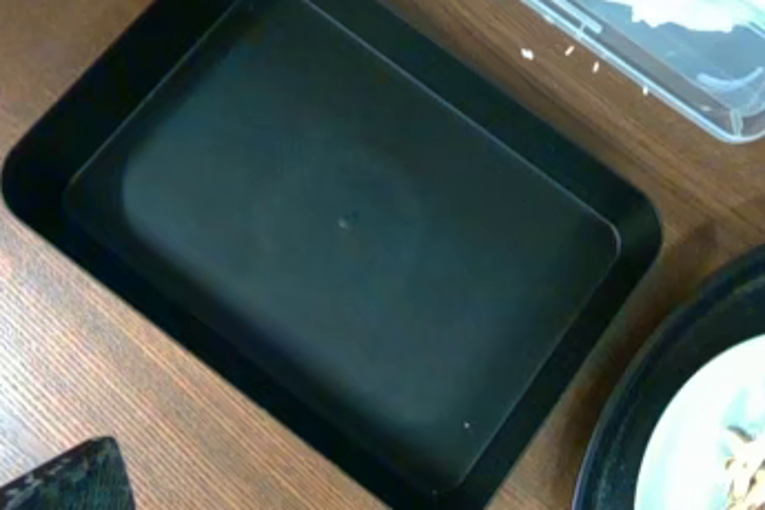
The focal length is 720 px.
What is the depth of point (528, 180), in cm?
38.8
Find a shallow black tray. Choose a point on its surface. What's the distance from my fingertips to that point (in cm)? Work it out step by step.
Where the fingertips would meet: pixel (478, 473), depth ~ 9.5 cm
Shallow black tray: pixel (373, 240), depth ~ 37.4 cm
Ahead = object depth - fingertip depth = 37.4 - 9.5 = 27.9 cm
Right of the fingertips ~ -5.7 cm
Down from the fingertips ~ -2.2 cm
Total distance = sqrt(ahead**2 + right**2 + down**2) = sqrt(27.9**2 + (-5.7)**2 + (-2.2)**2) = 28.6 cm
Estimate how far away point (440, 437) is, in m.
0.36
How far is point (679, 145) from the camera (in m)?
0.40
